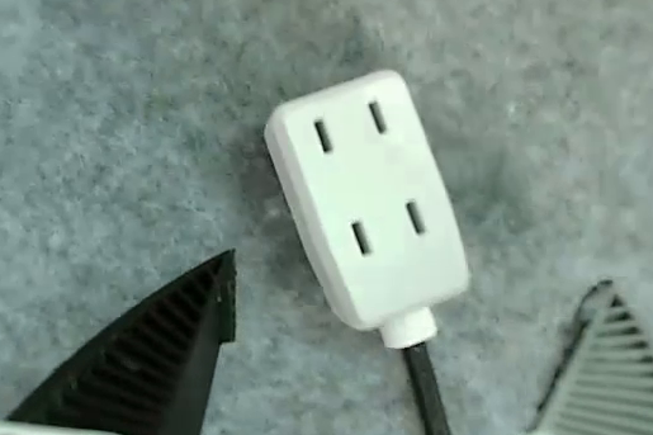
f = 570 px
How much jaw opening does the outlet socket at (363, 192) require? 2.9 cm.
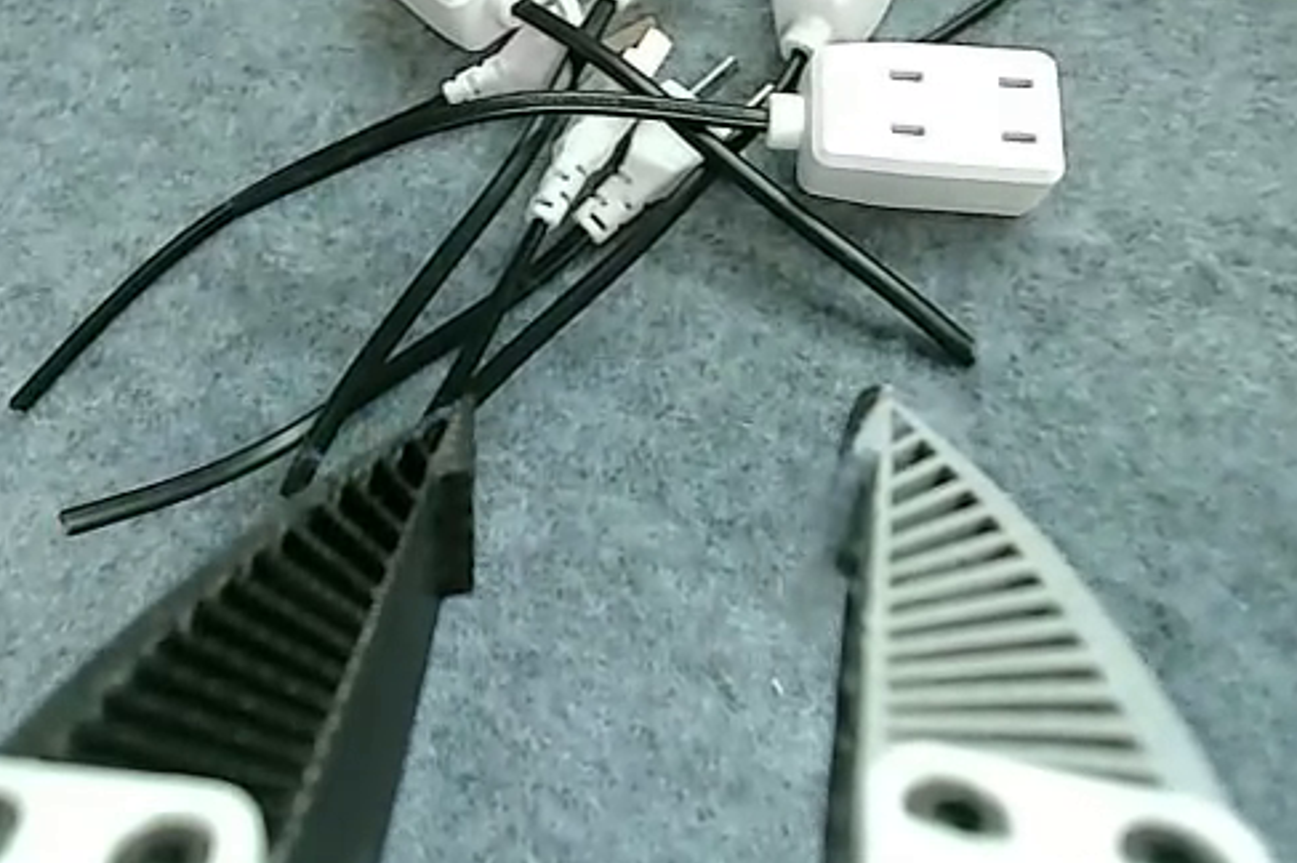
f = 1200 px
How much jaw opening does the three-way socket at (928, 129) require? 3.6 cm.
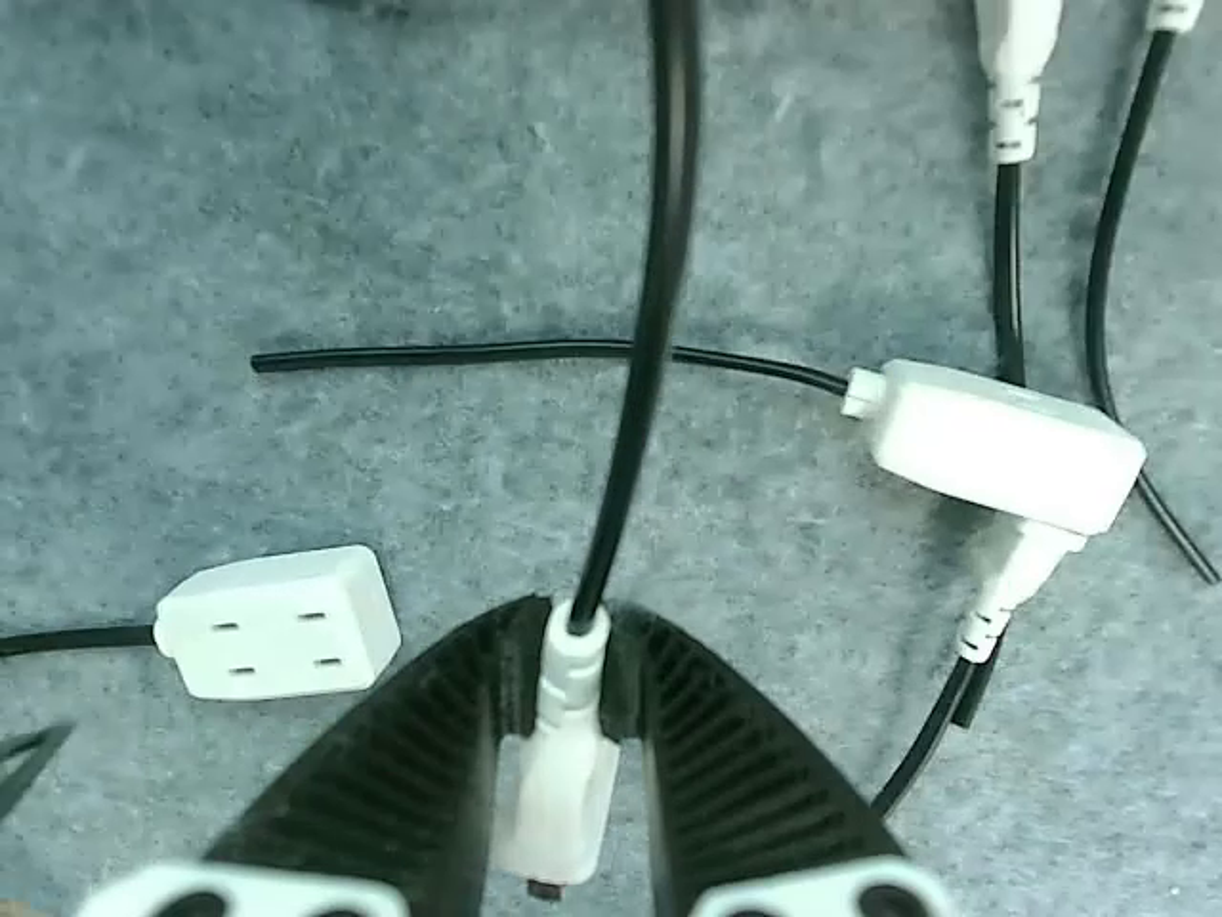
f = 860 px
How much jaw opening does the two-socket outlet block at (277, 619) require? 3.2 cm.
